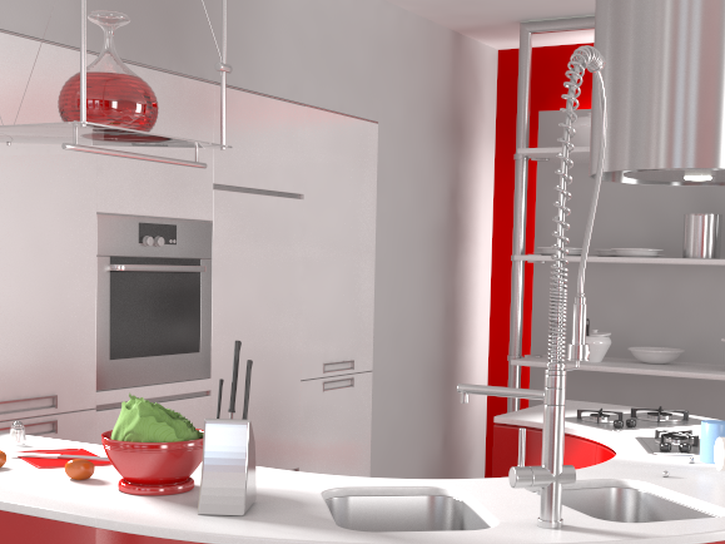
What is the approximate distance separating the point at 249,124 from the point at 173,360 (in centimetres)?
100

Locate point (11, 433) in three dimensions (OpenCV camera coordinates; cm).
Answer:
(-89, 41, 286)

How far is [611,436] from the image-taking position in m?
3.22

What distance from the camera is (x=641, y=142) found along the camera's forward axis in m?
3.07

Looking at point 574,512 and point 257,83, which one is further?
point 257,83

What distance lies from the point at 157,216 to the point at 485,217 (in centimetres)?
271

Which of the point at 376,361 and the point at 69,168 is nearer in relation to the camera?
the point at 69,168

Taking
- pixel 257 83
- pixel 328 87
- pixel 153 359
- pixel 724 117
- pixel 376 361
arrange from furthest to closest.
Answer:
pixel 376 361
pixel 328 87
pixel 257 83
pixel 153 359
pixel 724 117

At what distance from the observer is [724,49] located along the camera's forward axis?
9.77 feet

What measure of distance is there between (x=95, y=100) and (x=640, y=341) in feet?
12.6

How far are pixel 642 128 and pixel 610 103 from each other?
0.15 m

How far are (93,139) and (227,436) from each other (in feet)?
2.50

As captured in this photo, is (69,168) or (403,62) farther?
(403,62)

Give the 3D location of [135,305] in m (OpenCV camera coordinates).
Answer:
(-0.79, 0.12, 3.91)

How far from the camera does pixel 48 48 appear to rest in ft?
11.7

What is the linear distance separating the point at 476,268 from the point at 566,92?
3.57 ft

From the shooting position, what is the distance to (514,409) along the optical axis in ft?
18.4

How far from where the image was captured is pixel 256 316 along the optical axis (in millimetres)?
4499

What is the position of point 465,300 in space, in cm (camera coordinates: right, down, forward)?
(57, 16, 612)

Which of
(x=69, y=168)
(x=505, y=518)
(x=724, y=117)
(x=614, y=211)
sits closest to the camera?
(x=505, y=518)

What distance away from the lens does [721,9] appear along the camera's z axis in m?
2.98

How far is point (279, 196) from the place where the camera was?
4.65 metres

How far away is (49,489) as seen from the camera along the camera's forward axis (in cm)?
234
